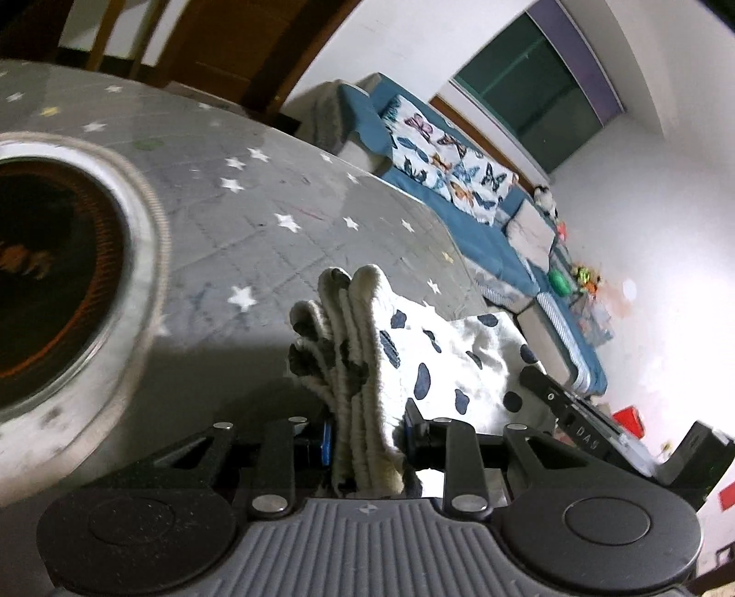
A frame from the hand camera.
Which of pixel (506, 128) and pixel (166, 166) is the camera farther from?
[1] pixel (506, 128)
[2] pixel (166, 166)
1
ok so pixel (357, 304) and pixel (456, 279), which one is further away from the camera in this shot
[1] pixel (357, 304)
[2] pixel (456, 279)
2
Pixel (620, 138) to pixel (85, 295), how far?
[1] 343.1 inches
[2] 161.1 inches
2
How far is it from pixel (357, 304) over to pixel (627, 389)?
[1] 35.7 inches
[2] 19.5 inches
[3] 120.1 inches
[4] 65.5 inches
3
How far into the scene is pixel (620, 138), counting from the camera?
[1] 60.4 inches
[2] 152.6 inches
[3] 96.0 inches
3
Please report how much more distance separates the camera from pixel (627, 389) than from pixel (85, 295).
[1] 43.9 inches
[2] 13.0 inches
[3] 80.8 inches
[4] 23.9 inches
3
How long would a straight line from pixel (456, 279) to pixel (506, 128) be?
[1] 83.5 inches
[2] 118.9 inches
2
